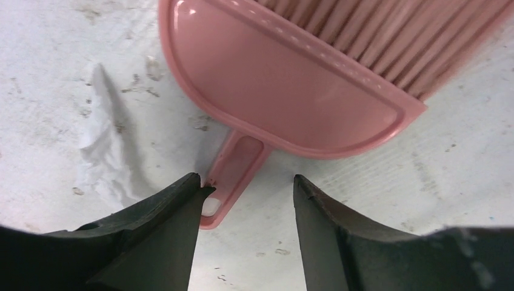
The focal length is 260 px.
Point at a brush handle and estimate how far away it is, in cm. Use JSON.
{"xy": [243, 154], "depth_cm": 14.3}
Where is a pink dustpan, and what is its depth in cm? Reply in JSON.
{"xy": [304, 104], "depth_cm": 12.1}
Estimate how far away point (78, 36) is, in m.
0.11
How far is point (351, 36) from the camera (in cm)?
10.6
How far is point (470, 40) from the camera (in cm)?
10.7
